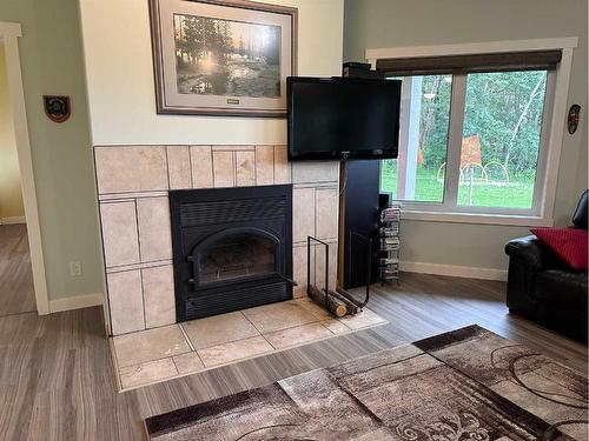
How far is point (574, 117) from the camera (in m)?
3.338
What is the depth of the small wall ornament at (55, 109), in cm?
288.5
